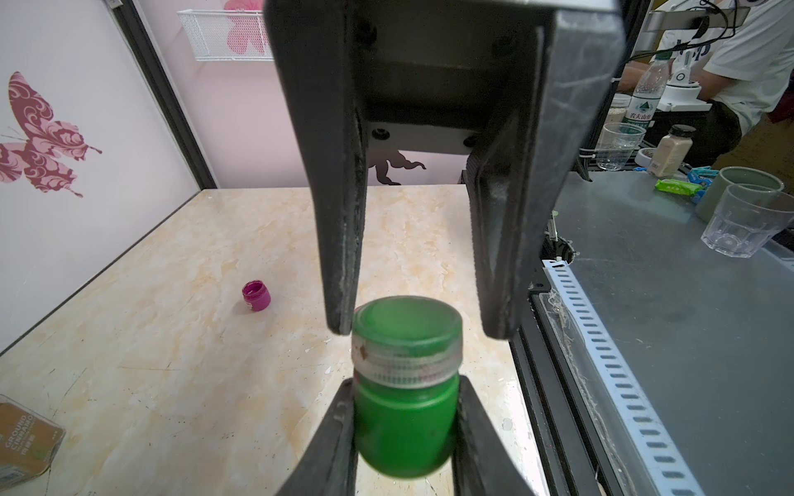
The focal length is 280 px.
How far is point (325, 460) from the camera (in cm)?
6.3
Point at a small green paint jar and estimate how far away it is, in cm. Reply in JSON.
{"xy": [406, 350], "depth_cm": 6.9}
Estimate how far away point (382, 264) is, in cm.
49.5
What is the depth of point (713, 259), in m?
0.466
